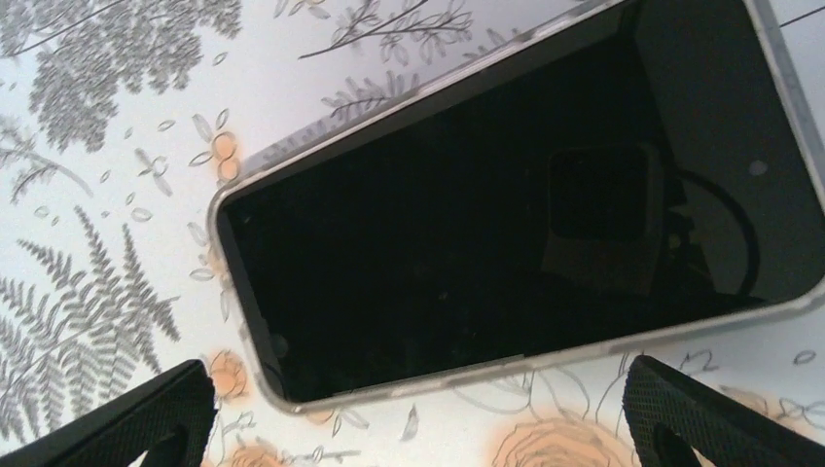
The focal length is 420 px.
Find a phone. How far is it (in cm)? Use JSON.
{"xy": [537, 221], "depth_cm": 10.2}
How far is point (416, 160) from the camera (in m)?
0.11
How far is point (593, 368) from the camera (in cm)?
10.7
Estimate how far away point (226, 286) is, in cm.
14.7
